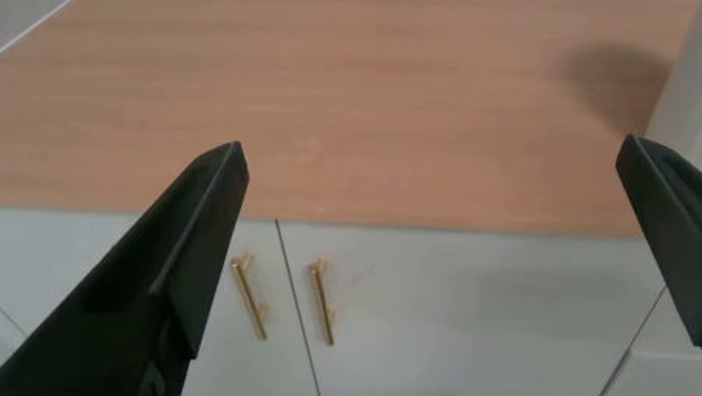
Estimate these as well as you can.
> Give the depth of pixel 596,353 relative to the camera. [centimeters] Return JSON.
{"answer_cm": 61.2}
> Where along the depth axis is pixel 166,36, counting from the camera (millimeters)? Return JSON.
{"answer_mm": 728}
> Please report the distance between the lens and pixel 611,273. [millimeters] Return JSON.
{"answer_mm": 481}
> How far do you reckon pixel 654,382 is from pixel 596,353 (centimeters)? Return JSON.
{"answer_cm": 12.5}
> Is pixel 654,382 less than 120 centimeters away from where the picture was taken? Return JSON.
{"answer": true}
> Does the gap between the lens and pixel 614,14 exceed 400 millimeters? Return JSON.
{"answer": true}
